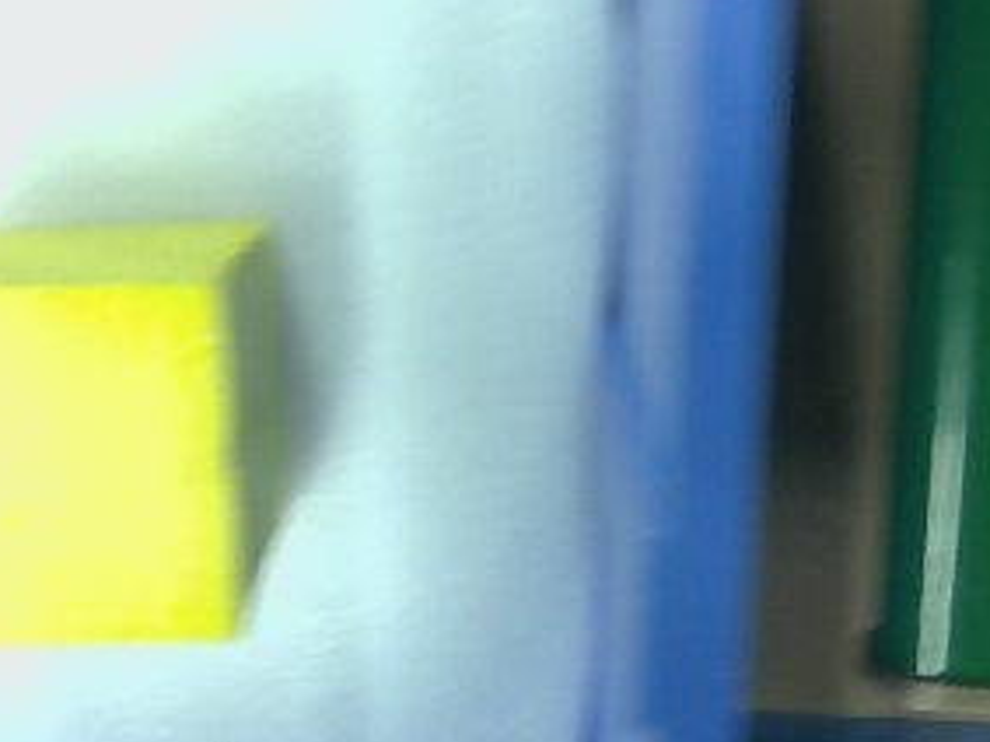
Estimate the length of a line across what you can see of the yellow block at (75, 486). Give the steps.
True span ≈ 7.7 cm
Endpoints: (66, 227), (81, 643)
Span in the image = √((81 − 66)² + (643 − 227)²) = 416 px
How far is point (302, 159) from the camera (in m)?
0.318
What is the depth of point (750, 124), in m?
0.212
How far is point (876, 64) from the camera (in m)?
0.345
